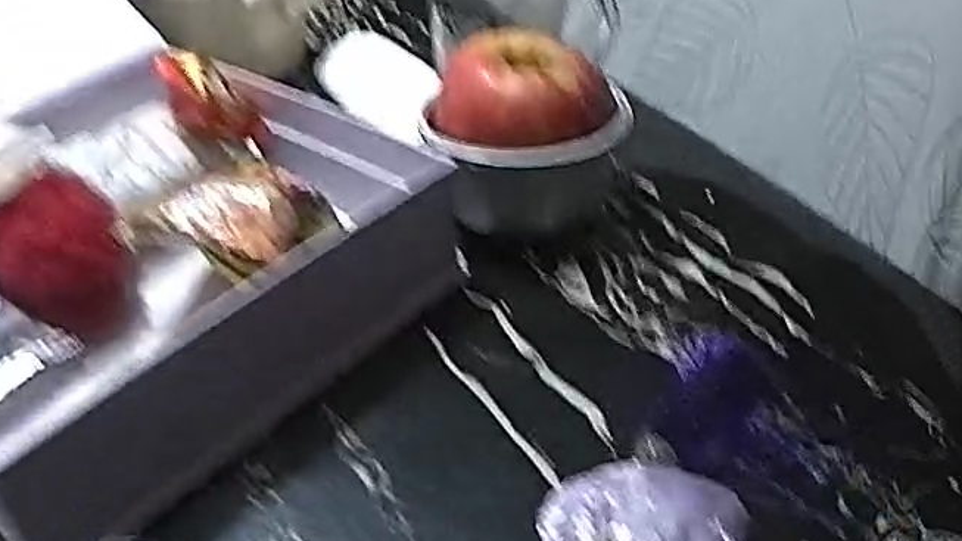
* **gripper opening for the apple seen at x=508, y=86 (millimetres):** 73
* **distance the lilac satin drawstring pouch seen at x=640, y=538 to the bowl seen at x=508, y=193 (millimetres):** 181
